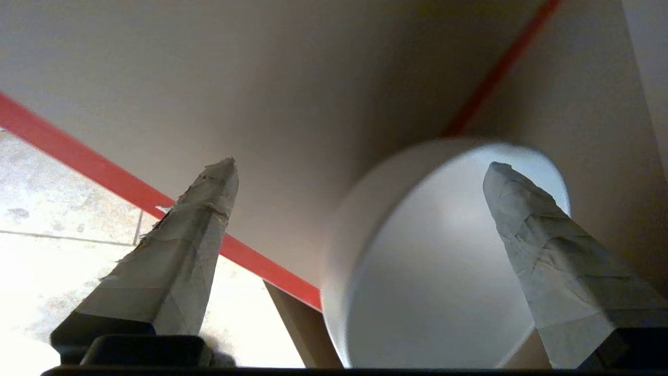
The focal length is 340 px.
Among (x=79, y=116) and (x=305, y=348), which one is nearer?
(x=79, y=116)

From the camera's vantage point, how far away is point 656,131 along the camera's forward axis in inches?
11.48

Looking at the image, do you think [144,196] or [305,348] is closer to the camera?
[144,196]

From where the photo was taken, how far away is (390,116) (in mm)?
174

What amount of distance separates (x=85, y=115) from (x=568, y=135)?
28.8cm

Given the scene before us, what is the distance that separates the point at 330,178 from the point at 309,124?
2.9 cm

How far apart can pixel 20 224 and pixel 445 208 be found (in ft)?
2.128

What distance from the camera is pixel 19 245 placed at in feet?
1.736

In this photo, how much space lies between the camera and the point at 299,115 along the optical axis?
154 millimetres

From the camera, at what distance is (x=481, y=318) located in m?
0.179

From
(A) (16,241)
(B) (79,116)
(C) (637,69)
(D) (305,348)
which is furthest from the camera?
(A) (16,241)

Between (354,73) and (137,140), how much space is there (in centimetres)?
9.8

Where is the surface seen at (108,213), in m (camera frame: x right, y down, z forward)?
(-0.383, 0.038, 0.572)

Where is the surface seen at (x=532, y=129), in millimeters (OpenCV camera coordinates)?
(134, -42, 226)

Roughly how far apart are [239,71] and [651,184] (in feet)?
1.245

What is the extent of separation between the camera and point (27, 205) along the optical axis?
519mm

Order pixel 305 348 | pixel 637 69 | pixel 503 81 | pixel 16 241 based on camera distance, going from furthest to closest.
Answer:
pixel 16 241 > pixel 305 348 > pixel 637 69 > pixel 503 81

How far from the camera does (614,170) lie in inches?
11.02

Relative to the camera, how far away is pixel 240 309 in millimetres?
733

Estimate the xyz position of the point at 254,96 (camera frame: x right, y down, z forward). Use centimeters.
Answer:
(-3.4, -4.1, 14.4)

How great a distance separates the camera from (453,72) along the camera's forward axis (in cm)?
18.5

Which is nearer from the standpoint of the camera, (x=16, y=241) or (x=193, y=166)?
(x=193, y=166)

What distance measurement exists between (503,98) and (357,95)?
0.340 feet
